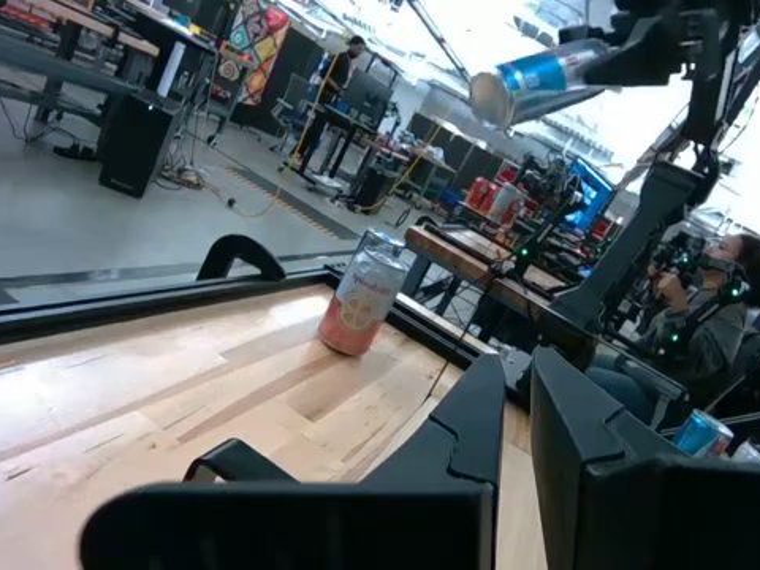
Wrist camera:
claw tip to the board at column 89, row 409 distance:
35 cm
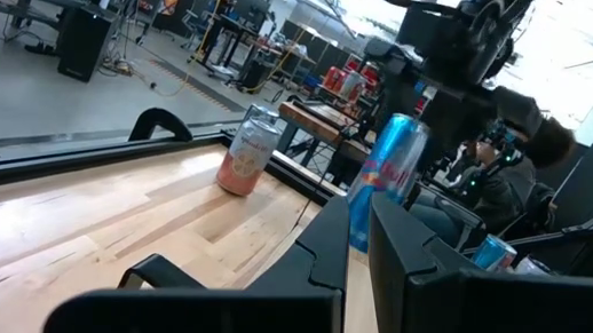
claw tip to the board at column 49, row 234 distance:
35 cm
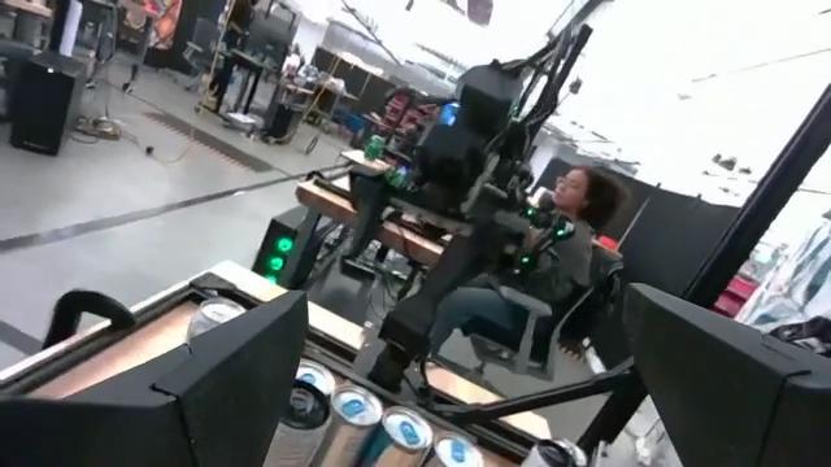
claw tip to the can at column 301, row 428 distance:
27 cm
